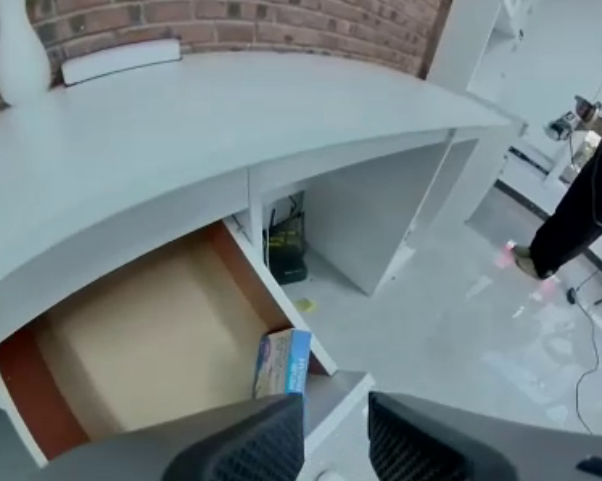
distance from the small blue box at <282, 359> to the surface at <277, 135> is roughly 0.221 m
distance from the surface at <250, 226> to the surface at <409, 377> is roughly 0.870 m
distance from the surface at <214, 111> to the surface at <379, 160> is roughly 0.595 m
distance from the surface at <507, 197> to the surface at <255, 113> is roughly 2.977 m
Between the surface at <409, 377> and the small blue box at <282, 359>, the object deeper in the scene is the surface at <409, 377>.
The depth of the surface at <255, 113> is 0.269 m.
Looking at the surface at <214, 111> and the surface at <507, 197>, the camera sits closer to the surface at <214, 111>.
The surface at <379, 160> has a depth from the camera of 0.739 m.
